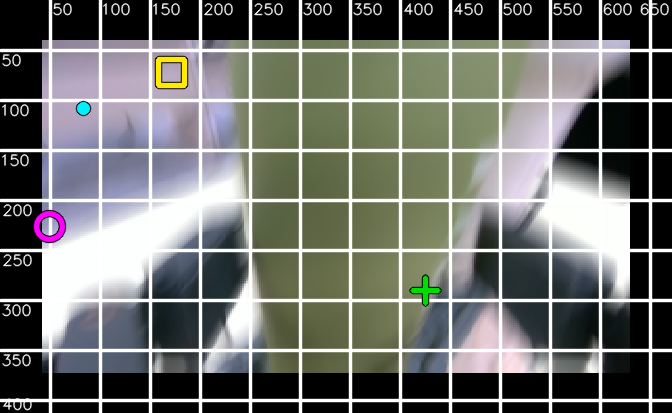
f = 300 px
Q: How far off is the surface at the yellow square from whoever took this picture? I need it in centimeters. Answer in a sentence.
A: It's roughly 144.4 centimeters from the lens.
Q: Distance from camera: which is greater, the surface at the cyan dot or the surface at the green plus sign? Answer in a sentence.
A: I think the surface at the cyan dot.
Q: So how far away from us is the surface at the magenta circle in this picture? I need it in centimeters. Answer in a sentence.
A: The surface at the magenta circle sits about 129.0 centimeters away.
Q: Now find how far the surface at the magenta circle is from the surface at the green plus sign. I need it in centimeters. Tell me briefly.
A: Close to 175.2 centimeters.
